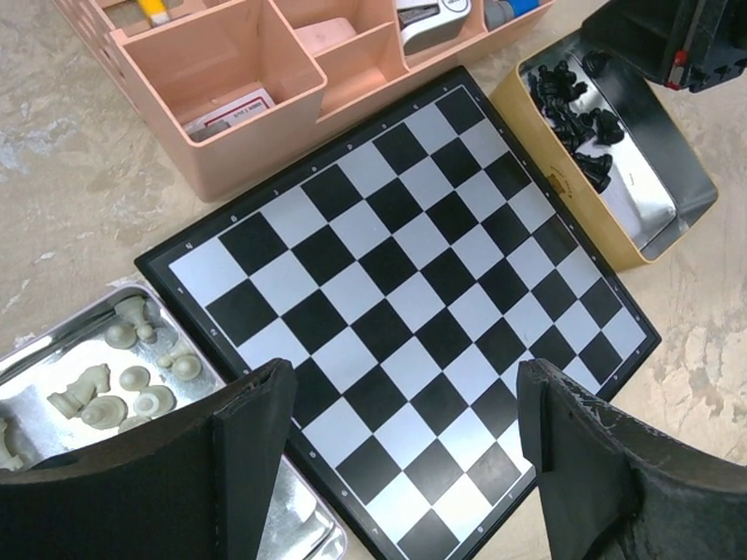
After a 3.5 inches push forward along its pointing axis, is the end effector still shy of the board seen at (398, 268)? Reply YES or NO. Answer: YES
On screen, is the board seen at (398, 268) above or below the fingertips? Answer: above
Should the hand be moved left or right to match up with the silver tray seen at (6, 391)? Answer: left
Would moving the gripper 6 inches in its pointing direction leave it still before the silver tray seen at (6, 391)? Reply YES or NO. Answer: NO
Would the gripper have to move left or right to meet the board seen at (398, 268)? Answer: left
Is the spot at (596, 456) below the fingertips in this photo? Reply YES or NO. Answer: YES
